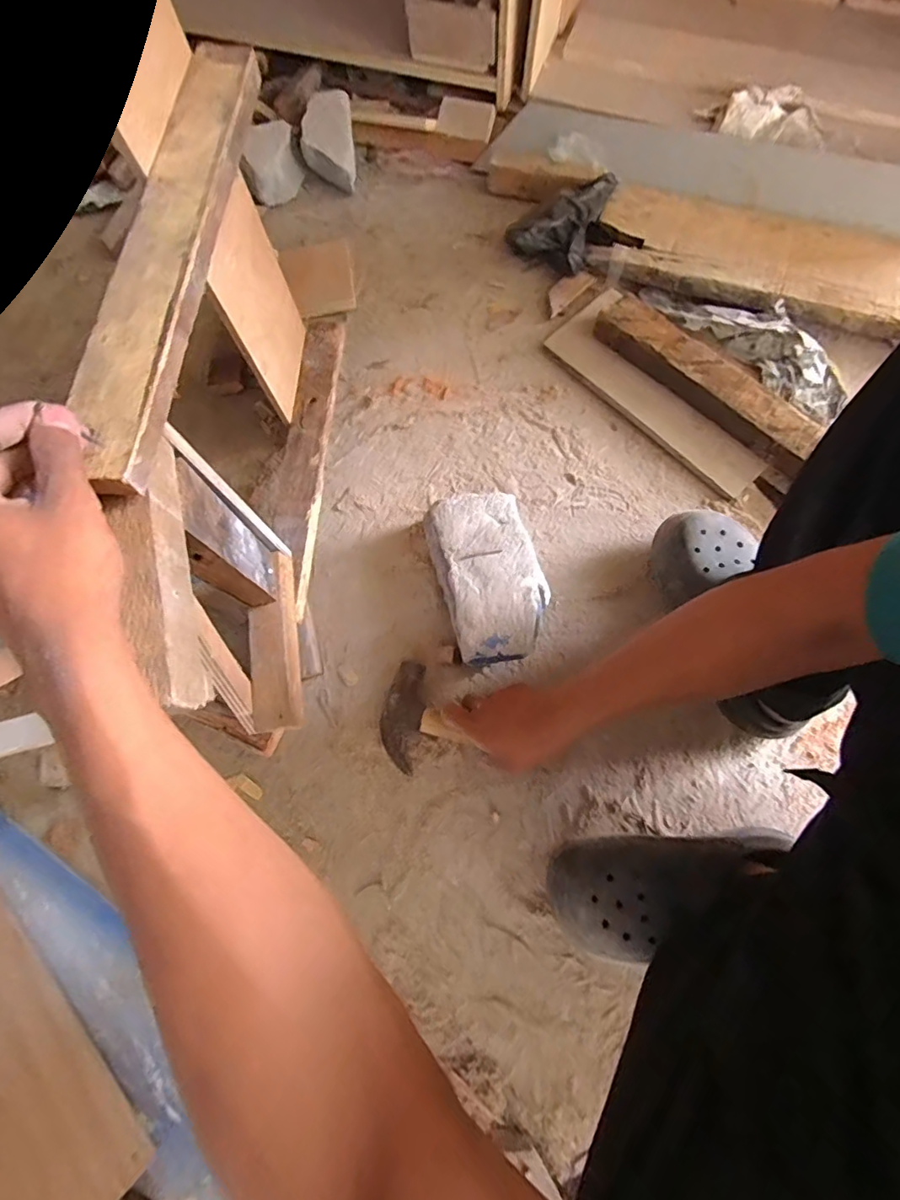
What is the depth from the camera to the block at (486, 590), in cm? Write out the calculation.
Edges: (465, 493), (515, 660)
True size across the line of sight ≈ 21.5 cm
Apparent size = √((515 − 465)² + (660 − 493)²) = 174 px
Focal length ≈ 500 px
Distance = focal length × true size ÷ apparent size = 500 × 21.5 ÷ 174 = 61.8 cm
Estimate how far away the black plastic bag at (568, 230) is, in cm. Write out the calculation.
Edges: (608, 173), (564, 275)
True size across the line of sight ≈ 17.7 cm
Apparent size = √((608 − 564)² + (275 − 173)²) = 111 px
Distance = focal length × true size ÷ apparent size = 500 × 17.7 ÷ 111 = 79.7 cm
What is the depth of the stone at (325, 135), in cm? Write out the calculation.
Edges: (335, 89), (343, 192)
True size across the line of sight ≈ 17.4 cm
Apparent size = √((343 − 335)² + (192 − 89)²) = 103 px
Distance = focal length × true size ÷ apparent size = 500 × 17.4 ÷ 103 = 84.5 cm
